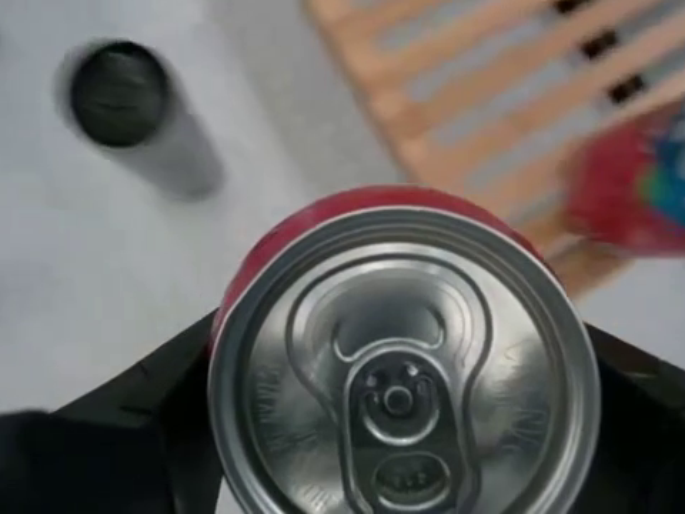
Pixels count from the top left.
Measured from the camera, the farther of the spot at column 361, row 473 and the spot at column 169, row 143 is the spot at column 169, row 143.
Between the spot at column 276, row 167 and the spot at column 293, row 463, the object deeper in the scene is the spot at column 276, row 167.
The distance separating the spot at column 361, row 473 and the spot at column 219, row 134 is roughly 35.9 cm.
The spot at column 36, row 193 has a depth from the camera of 36.5 cm.
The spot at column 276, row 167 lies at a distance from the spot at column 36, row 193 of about 19.2 cm.
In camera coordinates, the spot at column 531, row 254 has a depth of 7.1 cm.
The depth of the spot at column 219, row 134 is 38.4 cm.
